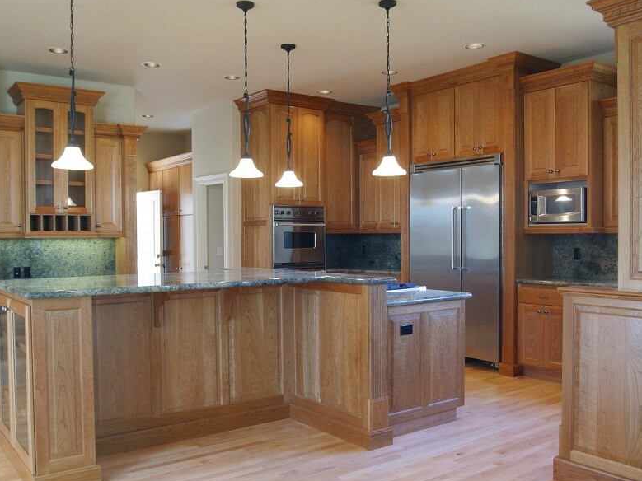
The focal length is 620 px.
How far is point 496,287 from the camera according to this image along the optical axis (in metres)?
5.44

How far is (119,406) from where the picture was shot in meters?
3.56

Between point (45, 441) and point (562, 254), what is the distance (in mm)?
4442

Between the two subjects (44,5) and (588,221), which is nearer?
(44,5)

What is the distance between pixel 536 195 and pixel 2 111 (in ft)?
15.9

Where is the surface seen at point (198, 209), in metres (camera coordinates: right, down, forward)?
(-1.51, -0.38, 7.63)

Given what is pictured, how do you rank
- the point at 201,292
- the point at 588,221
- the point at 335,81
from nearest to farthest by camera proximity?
1. the point at 201,292
2. the point at 588,221
3. the point at 335,81

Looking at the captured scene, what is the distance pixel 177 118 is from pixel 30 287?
526 centimetres

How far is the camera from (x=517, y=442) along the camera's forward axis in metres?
3.69

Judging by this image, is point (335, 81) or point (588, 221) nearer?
point (588, 221)

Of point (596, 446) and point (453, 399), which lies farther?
point (453, 399)

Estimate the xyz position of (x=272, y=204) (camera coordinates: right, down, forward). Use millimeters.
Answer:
(-513, -379, 6519)

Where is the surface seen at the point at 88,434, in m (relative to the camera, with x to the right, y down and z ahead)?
(-1.17, 0.98, 3.12)

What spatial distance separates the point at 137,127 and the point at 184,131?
3398 mm

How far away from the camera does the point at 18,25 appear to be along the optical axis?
4.49m

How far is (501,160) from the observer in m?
5.42

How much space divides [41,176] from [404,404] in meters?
3.77

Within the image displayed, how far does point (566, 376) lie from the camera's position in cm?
309

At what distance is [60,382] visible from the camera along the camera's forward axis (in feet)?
10.1

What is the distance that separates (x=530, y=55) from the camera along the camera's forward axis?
5336 mm

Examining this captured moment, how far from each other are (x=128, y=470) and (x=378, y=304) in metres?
1.63

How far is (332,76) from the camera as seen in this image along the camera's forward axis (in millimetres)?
6014

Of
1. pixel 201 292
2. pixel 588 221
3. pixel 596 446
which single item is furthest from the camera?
pixel 588 221
